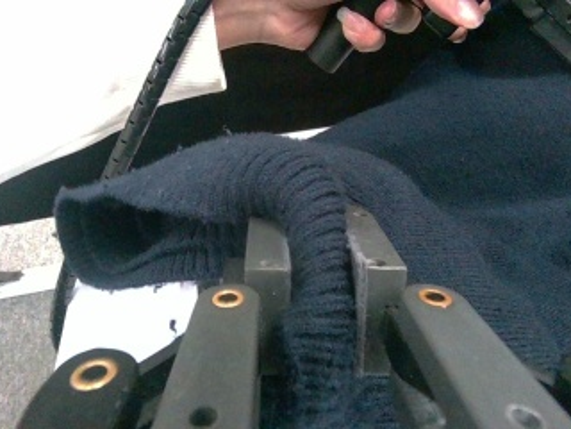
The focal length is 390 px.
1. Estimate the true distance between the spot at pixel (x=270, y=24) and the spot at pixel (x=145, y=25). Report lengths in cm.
6.9
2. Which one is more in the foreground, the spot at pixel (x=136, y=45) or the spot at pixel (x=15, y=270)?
spot at pixel (x=136, y=45)
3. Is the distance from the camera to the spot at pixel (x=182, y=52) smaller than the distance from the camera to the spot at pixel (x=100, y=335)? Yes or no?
yes
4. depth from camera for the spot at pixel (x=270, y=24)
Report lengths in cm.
22.1
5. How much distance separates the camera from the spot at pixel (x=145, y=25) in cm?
20.7
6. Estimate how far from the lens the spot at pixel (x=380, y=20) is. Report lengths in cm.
21.2
